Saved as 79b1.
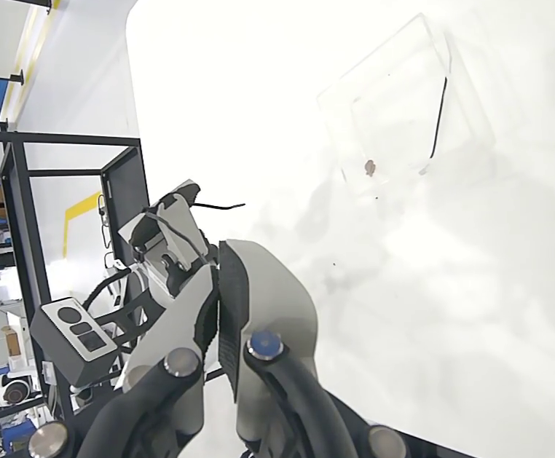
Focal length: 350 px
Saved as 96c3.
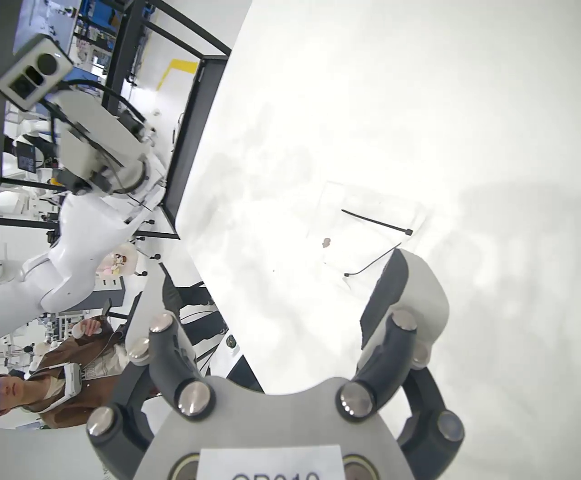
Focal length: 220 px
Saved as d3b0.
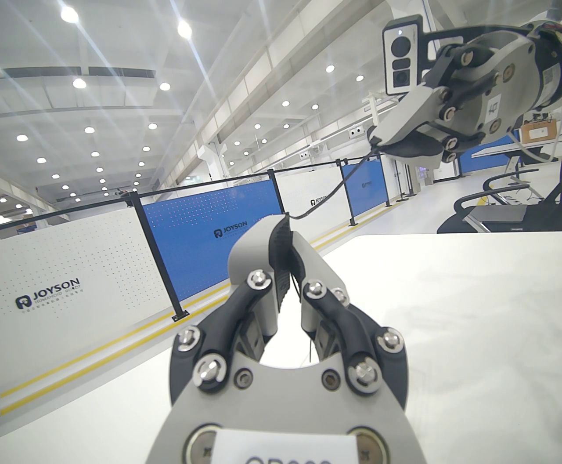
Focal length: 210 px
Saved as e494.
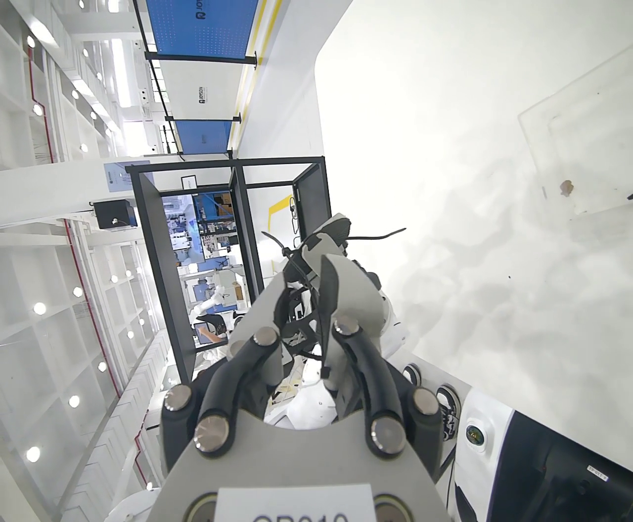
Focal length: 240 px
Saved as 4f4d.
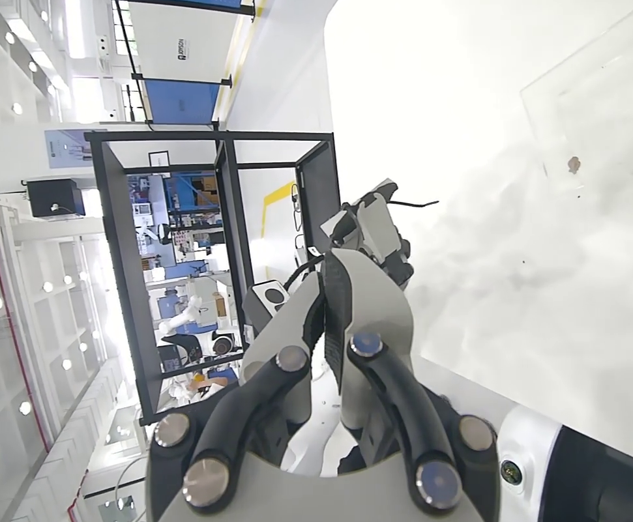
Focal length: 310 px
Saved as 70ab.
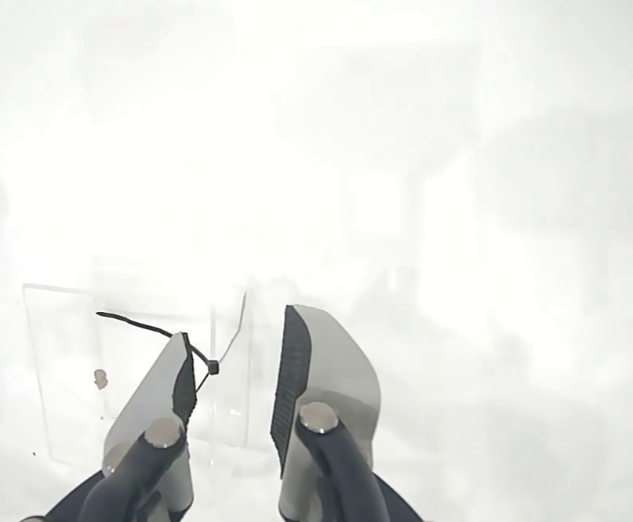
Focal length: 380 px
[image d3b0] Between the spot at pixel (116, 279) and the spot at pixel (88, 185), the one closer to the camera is the spot at pixel (116, 279).
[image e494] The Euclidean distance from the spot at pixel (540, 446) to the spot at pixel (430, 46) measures 79 centimetres.
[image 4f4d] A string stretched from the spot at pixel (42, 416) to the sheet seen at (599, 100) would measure 557 centimetres.
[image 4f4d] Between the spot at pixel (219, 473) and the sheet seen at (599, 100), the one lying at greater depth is the sheet seen at (599, 100).
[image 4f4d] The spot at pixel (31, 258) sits 421 centimetres from the camera.
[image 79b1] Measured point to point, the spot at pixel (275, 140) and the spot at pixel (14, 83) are 405 centimetres apart.
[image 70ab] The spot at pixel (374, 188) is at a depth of 16 centimetres.
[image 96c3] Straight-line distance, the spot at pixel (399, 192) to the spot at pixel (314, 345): 20 centimetres.
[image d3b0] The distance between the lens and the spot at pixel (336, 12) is 327 centimetres.
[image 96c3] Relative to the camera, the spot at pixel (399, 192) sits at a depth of 21 centimetres.
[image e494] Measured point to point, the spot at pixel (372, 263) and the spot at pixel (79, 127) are 545 centimetres apart.
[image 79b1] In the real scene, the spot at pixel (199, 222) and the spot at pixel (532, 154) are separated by 39 centimetres, point to point.
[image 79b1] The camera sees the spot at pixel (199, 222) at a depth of 51 centimetres.
